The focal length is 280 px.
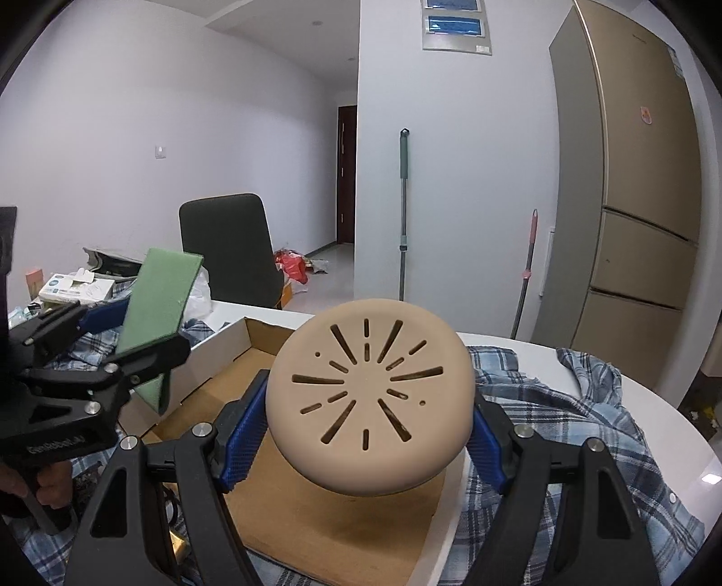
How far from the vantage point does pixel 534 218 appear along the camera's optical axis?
78.1cm

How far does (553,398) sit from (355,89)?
4.41m

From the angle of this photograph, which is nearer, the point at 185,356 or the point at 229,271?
the point at 185,356

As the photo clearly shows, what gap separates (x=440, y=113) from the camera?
0.99m

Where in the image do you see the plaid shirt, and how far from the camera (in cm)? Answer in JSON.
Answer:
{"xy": [586, 406], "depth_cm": 16.2}

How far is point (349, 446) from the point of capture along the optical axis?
0.08 meters

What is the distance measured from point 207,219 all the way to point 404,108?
0.97 m

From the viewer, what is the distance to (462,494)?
0.11 meters

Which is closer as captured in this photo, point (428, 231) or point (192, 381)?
point (192, 381)

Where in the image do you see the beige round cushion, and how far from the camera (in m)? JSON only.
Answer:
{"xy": [370, 401], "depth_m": 0.090}

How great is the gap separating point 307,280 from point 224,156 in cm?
136.5

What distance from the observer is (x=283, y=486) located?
6.03 inches

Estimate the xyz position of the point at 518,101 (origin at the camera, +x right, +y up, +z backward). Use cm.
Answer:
(70.5, 88.9, -83.8)

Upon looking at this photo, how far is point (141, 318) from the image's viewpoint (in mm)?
139

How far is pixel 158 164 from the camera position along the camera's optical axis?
127.5 cm

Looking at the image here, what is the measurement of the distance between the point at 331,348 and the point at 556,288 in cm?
118.5

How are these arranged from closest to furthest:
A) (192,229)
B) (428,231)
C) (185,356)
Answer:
(185,356)
(192,229)
(428,231)

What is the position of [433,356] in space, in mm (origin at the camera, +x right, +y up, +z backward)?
(27, -20, -97)

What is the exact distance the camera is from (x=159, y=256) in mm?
154

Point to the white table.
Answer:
[668, 414]
